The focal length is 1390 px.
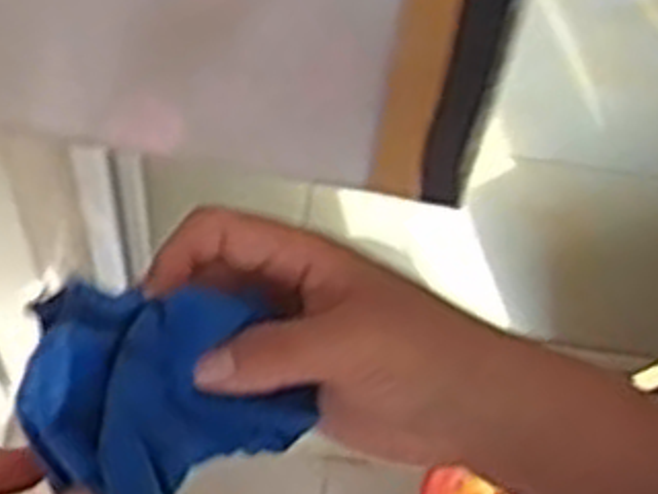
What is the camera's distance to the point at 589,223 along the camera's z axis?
1686 millimetres

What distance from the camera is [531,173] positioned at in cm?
166.6

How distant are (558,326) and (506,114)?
0.851ft

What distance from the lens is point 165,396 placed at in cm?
40.3

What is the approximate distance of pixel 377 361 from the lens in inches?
16.39

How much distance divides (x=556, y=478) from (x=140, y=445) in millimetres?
137

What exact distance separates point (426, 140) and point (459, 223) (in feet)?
3.04

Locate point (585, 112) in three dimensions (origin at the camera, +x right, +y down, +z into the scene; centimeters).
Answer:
(31.8, -16.8, 172.2)

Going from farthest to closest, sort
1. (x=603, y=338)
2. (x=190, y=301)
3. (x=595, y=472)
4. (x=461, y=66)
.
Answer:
(x=603, y=338)
(x=461, y=66)
(x=595, y=472)
(x=190, y=301)

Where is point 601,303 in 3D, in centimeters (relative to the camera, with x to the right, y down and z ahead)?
(32.8, 6.8, 167.9)

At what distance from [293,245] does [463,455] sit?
88mm

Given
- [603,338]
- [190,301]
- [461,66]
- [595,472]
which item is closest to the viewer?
[190,301]

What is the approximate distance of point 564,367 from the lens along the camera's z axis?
442 mm

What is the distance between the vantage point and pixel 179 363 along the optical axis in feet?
1.32

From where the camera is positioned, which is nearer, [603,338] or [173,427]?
[173,427]

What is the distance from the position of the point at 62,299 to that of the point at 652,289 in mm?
1370

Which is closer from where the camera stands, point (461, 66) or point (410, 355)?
point (410, 355)

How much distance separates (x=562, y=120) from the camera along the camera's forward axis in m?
1.70

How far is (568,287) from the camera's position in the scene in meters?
1.67

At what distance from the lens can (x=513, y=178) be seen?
65.40 inches

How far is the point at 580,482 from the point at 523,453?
21mm

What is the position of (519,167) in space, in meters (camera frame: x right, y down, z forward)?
(0.228, -0.095, 1.661)
